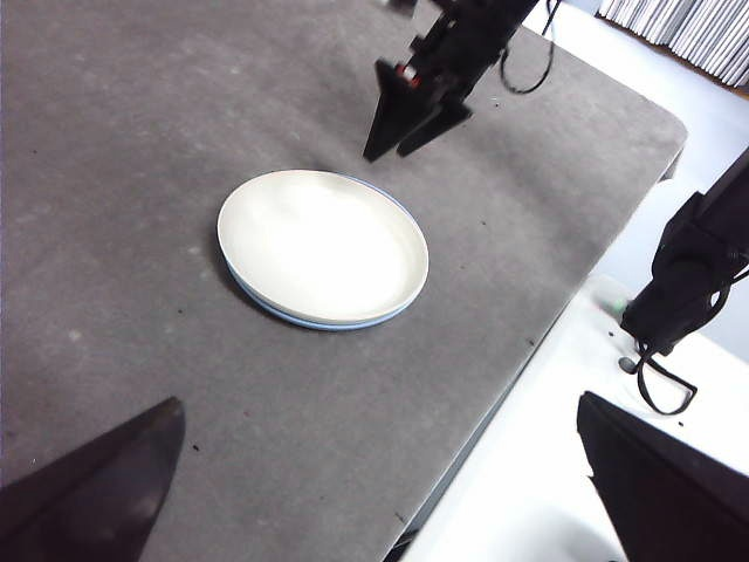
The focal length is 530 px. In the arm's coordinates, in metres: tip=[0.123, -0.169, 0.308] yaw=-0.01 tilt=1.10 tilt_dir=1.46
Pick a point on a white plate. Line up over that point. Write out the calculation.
White plate: pixel (318, 242)
Where the gripper would land: below the image
Error right in the image: about -0.014 m
Error up in the image: about 0.327 m
Image right, in the arm's axes = (cos(yaw), sin(yaw)) = (cos(-0.01), sin(-0.01)) = (1.000, -0.010)
Image up, in the arm's axes = (-sin(yaw), cos(yaw)) = (0.010, 1.000)
Move = error right * image right + error up * image up = -0.014 * (1.000, -0.010) + 0.327 * (0.010, 1.000) = (-0.011, 0.327) m
Target = tip + move = (0.123, -0.169) + (-0.011, 0.327) = (0.112, 0.158) m
Distance to move = sqrt((-0.011)^2 + 0.327^2) = 0.327 m
Lined up to begin with (within 0.02 m)? 0.327 >= 0.02, so no
